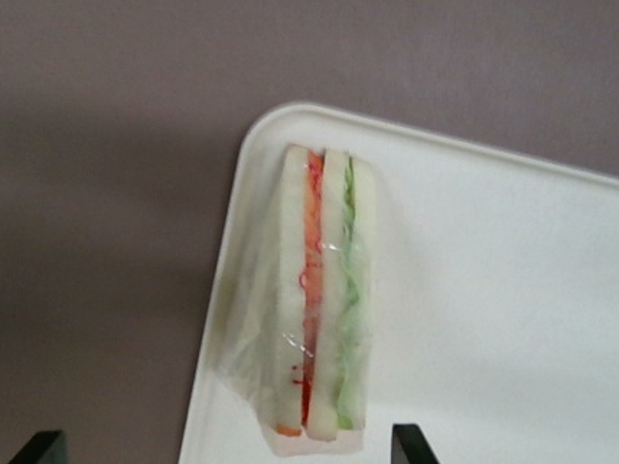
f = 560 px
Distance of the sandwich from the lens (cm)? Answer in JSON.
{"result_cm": 25.3}
